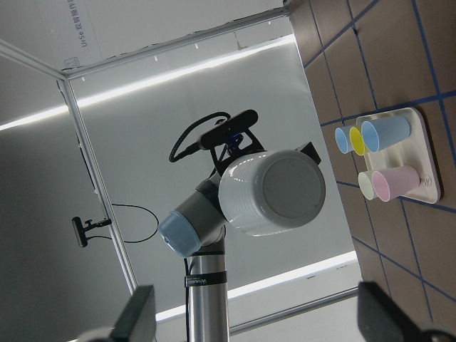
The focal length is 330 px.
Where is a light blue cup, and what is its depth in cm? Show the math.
Position in the image: (383, 132)
Edges: (383, 117), (389, 145)
Size in the image = √((389 - 383)² + (145 - 117)²) = 29 px
Real size ≈ 6.6 cm
Depth = focal length · real size / size in the image = 330 · 6.6 / 29 = 75.1 cm
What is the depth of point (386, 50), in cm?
74.6
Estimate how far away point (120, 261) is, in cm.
137.5
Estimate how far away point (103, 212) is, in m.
1.34
